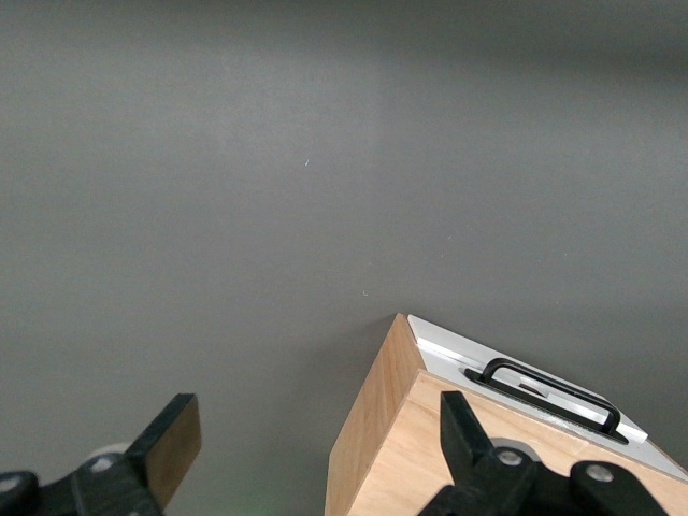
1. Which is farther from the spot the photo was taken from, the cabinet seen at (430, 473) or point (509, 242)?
Point (509, 242)
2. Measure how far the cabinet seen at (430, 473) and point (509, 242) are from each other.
0.335 metres
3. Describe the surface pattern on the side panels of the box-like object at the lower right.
Light brown wood grain
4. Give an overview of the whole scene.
A wooden box-like object with a white face and a black handle sits at the lower right against a plain grey surface. Two black gripper fingers reach in from the bottom edge, and most of the rest of the view is empty.
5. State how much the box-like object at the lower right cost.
I can't tell its price from the photo.
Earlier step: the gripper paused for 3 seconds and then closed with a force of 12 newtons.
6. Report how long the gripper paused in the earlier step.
The gripper paused for 3 seconds.
